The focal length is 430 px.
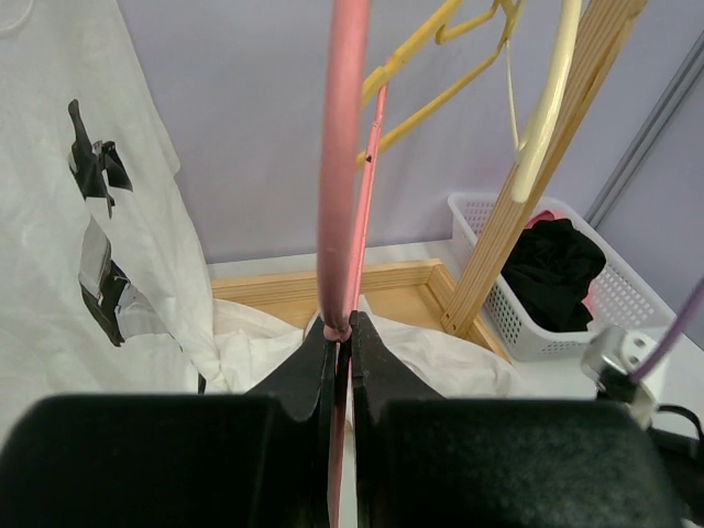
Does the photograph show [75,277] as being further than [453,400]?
Yes

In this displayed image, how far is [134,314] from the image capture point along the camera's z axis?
0.36 meters

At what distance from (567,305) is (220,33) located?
0.59 m

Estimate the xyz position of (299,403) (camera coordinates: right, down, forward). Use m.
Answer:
(-0.009, 0.023, 0.072)

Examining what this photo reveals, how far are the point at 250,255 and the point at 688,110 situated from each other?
0.85m

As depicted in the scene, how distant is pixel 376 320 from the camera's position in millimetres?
624

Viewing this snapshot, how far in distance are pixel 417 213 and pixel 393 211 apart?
0.05 m

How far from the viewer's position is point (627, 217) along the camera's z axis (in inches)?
36.47

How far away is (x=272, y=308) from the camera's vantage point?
0.64 meters

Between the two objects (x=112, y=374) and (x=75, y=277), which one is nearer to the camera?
(x=75, y=277)

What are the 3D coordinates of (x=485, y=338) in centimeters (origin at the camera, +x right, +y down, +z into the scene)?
(18.6, 9.9, 60.5)

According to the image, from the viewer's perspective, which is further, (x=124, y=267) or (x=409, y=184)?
(x=409, y=184)

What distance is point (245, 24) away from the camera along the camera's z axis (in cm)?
48.5

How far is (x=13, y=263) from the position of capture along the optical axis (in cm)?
22.4

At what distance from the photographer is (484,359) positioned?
57.0 cm

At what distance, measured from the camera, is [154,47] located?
18.49 inches

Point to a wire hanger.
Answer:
(341, 166)

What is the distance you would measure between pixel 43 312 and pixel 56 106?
14.6 centimetres
